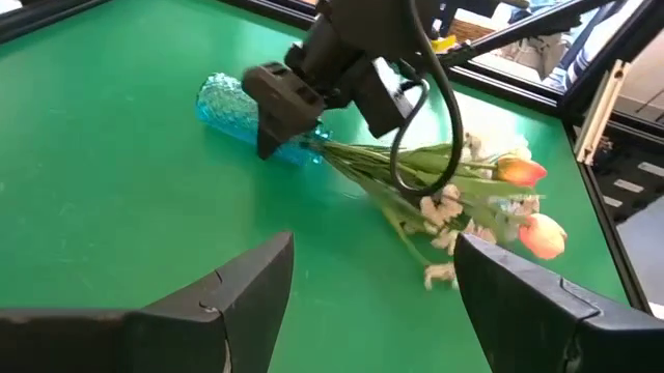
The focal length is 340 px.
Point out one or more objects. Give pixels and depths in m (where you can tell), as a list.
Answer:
- flower heads (545, 237): 0.301 m
- blue glass vase (229, 104)

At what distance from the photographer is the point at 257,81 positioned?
0.23 metres

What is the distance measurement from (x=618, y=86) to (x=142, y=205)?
0.63 metres

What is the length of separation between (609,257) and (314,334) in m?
0.35

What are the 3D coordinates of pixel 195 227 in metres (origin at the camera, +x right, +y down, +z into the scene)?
(-0.115, 0.031, 0.276)

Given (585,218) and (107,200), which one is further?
(585,218)

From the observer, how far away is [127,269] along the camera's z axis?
9.45 inches

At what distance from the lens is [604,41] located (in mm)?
490

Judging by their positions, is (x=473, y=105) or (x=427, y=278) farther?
(x=473, y=105)

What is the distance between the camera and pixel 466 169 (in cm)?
31.0

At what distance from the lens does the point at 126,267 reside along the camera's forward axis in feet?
0.79

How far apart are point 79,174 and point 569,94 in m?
0.67

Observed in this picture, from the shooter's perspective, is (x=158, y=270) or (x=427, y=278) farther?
(x=427, y=278)

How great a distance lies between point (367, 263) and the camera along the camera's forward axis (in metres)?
0.29

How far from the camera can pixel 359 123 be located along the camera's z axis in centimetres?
42.9

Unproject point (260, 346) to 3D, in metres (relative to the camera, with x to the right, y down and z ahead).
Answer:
(-0.018, 0.039, 0.083)

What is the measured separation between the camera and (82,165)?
28.9 centimetres

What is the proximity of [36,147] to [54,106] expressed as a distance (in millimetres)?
60
